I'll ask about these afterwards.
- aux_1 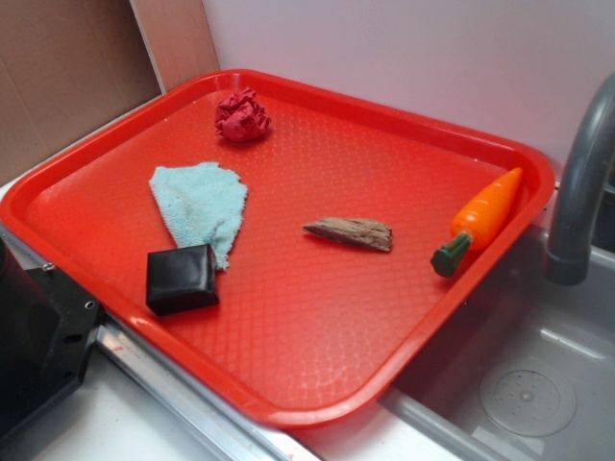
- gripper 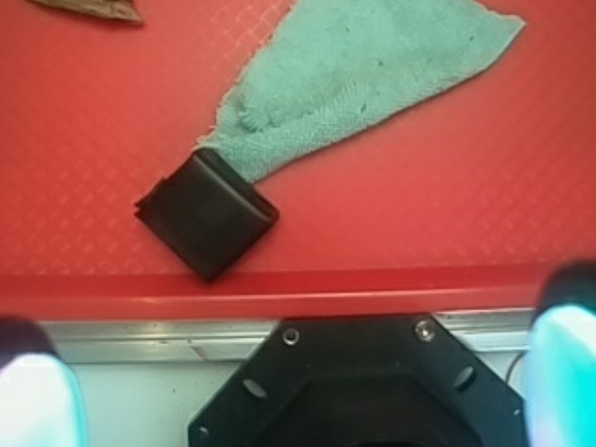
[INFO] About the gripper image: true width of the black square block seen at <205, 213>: 1.9 inches
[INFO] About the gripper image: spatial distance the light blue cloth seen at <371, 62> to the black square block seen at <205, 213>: 4.0 inches
